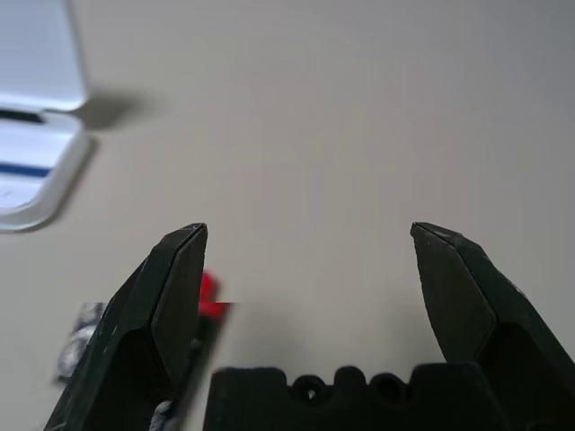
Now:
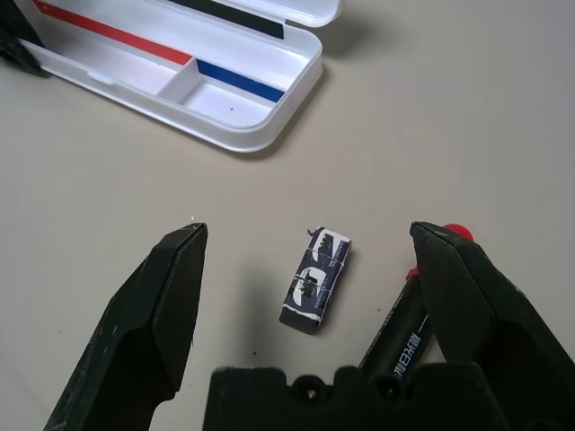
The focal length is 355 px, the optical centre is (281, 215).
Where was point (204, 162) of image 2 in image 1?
out of view
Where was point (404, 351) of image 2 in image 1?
hidden
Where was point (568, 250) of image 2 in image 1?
[306, 256]
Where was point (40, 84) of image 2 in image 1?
out of view
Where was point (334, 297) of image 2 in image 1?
hidden
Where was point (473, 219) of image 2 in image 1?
[233, 249]
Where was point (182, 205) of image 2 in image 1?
out of view
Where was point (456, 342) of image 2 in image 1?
on the gripper
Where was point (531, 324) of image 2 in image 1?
on the gripper
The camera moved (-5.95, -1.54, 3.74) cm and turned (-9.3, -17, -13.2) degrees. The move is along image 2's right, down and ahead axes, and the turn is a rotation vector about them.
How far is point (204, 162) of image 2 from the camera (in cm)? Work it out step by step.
Match in image 1: out of view, so can't triangulate
Depth by eye: about 18.6 cm
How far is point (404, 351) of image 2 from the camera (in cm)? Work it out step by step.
Match in image 1: hidden, so can't triangulate
Depth by eye: about 13.2 cm
